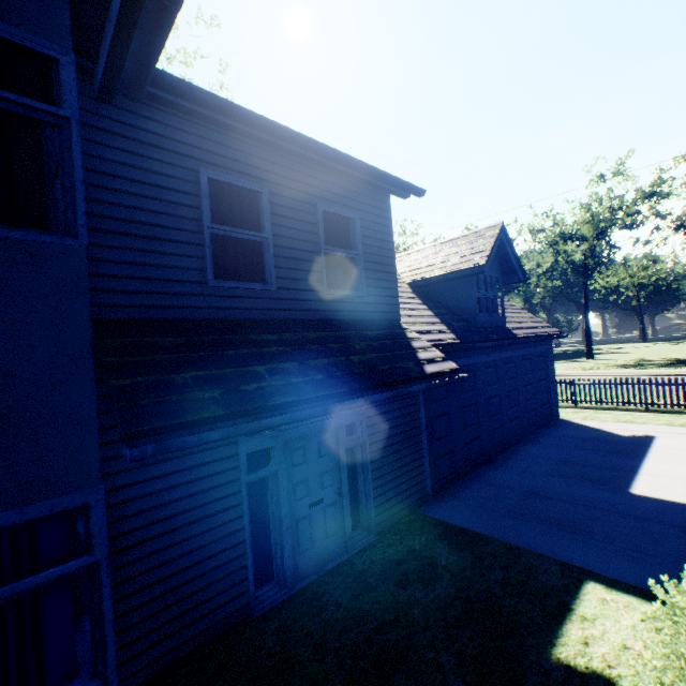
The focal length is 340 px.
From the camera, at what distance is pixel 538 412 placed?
1265 cm

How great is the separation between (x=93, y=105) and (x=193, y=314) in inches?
99.3

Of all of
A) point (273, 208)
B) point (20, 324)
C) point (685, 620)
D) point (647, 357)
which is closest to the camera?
point (20, 324)

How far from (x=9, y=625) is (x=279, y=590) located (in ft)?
10.6

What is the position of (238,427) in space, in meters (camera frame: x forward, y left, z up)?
(3.20, 0.98, -0.79)

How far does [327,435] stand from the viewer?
228 inches

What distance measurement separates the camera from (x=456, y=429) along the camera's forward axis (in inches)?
340

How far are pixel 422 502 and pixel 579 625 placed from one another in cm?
352

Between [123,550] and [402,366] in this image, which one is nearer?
[123,550]

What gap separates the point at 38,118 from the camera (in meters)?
2.65

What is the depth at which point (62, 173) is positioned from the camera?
110 inches

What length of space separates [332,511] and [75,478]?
408cm

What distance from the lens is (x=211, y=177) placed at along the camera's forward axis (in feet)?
15.4

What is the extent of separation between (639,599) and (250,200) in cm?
777

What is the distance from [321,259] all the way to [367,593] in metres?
5.16

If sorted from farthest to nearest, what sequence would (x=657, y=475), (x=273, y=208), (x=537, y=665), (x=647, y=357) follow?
1. (x=647, y=357)
2. (x=657, y=475)
3. (x=273, y=208)
4. (x=537, y=665)

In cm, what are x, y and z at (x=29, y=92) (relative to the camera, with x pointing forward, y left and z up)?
(287, 262, 209)

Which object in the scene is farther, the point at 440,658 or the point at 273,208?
the point at 273,208

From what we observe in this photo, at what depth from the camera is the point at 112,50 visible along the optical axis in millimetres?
3277

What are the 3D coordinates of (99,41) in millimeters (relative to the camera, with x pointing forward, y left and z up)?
(3457, 2458, 3041)

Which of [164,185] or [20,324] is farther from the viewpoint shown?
[164,185]

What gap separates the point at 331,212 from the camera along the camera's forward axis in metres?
6.19

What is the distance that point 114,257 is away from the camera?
3871mm
